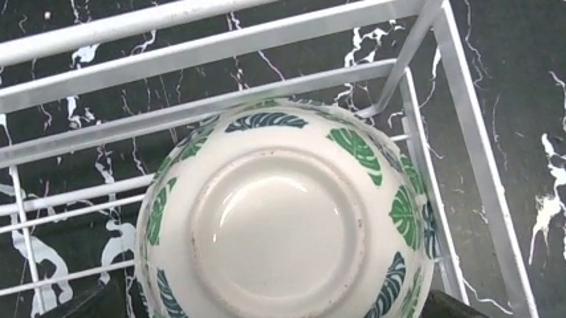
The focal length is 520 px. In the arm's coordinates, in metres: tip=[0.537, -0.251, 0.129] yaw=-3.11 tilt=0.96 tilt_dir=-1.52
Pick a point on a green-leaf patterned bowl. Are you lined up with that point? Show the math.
Green-leaf patterned bowl: at (286, 251)
Where the gripper would land if it went straight down: (270, 298)
Offset right in the picture ≈ 0.004 m
Offset up in the picture ≈ 0.014 m
Picture right, in the arm's axes = (cos(yaw), sin(yaw)) = (cos(-3.11), sin(-3.11)) = (-1.000, -0.032)
Picture up, in the arm's axes = (-sin(yaw), cos(yaw)) = (0.032, -1.000)
Move = offset right × picture right + offset up × picture up = 0.004 × (-1.000, -0.032) + 0.014 × (0.032, -1.000) = (-0.004, -0.014) m
New position = tip + move = (0.537, -0.251) + (-0.004, -0.014) = (0.533, -0.265) m
Distance to move = √((-0.004)² + (-0.014)²) = 0.015 m
Lined up (within 0.02 m)? 0.015 < 0.02, so yes
